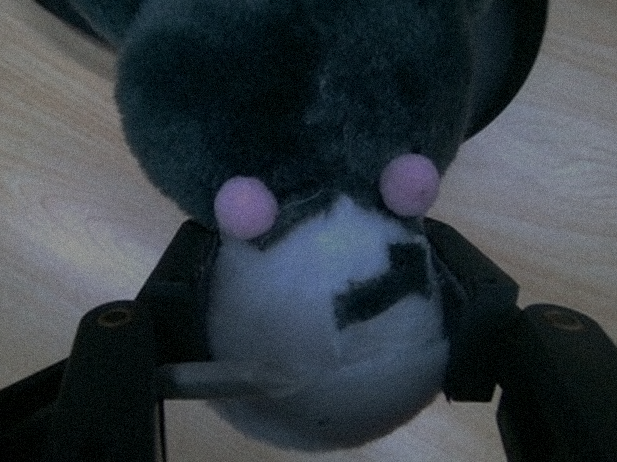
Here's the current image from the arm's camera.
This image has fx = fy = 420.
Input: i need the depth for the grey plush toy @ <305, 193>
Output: 0.073m
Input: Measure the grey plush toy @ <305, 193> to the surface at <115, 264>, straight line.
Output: 0.197m
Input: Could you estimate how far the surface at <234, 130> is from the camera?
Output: 0.069m
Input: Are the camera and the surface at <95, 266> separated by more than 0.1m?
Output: yes
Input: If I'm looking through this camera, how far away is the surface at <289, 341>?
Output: 0.073m
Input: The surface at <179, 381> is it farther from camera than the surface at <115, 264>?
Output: no
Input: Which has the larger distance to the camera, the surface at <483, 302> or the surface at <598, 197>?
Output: the surface at <598, 197>
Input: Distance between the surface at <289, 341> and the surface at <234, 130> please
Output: 0.038m
